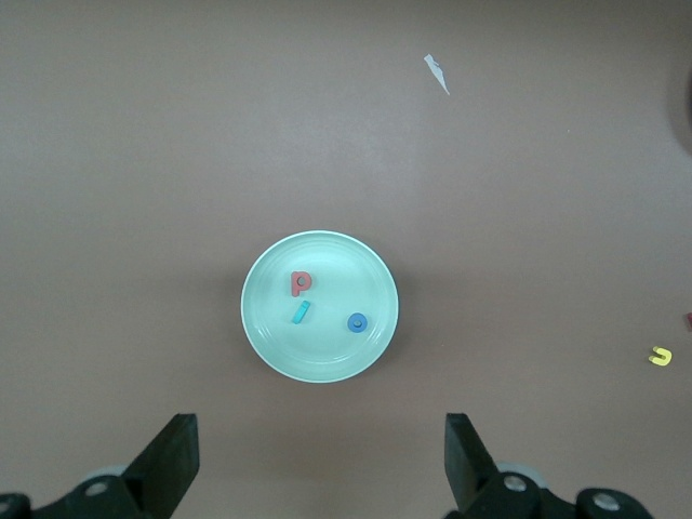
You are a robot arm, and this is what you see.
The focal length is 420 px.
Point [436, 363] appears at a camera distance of 22.4 inches.
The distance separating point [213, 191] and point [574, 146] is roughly 18.2 inches.
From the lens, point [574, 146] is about 20.9 inches away.
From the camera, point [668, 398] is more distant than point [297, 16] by 3.5 inches.
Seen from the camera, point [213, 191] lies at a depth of 20.8 inches.
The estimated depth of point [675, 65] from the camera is 20.4 inches.
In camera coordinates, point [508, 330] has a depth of 22.3 inches.
